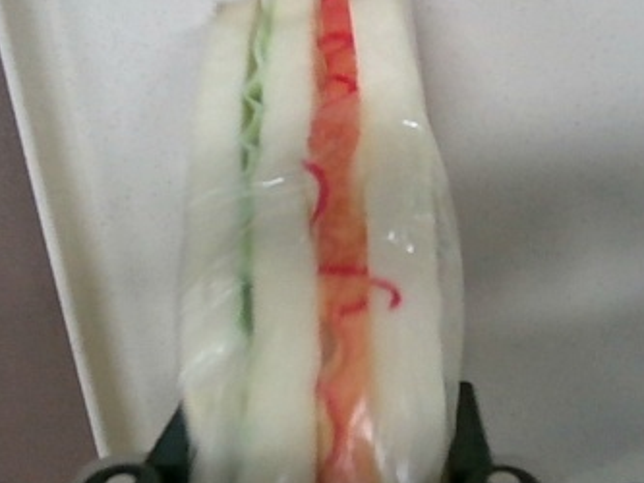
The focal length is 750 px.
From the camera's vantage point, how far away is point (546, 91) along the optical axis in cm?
19.7

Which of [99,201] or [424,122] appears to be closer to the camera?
[424,122]

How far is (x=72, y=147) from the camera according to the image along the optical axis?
209mm

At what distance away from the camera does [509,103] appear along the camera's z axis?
19.8cm

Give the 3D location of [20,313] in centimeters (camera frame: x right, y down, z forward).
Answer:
(-8.6, 2.0, 22.7)

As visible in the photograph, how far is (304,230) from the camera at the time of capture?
138 mm

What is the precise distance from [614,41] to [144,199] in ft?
0.444

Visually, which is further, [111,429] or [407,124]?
[111,429]

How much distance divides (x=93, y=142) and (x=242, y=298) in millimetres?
96

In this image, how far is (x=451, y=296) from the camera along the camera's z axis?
0.437ft

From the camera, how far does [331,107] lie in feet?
0.492

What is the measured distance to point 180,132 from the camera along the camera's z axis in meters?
0.207

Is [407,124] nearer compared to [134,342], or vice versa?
[407,124]

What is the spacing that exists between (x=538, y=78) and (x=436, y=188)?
0.074m

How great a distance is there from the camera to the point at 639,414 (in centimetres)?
21.5

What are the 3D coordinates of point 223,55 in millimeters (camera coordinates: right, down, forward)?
(-21, -40, 162)

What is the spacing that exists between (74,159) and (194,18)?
5.1 centimetres

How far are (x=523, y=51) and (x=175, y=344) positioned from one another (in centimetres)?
12.6

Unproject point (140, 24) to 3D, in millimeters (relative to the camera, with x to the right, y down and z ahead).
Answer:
(-48, -58, 201)

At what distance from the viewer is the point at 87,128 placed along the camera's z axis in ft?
0.683

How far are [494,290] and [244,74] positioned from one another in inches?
3.81
